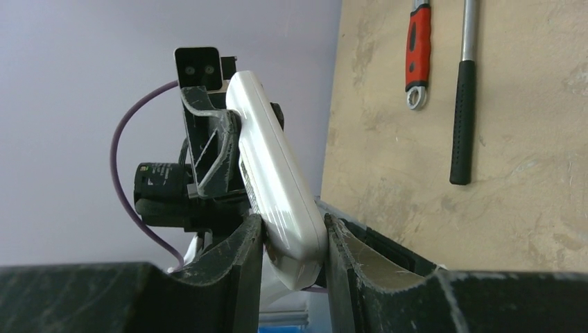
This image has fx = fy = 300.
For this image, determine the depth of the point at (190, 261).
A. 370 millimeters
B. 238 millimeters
A
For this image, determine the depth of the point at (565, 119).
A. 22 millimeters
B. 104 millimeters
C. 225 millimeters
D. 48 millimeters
C
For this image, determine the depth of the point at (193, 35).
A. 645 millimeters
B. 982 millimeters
A
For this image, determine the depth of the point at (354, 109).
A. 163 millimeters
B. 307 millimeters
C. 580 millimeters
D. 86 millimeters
C
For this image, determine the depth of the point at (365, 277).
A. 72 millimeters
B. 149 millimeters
A
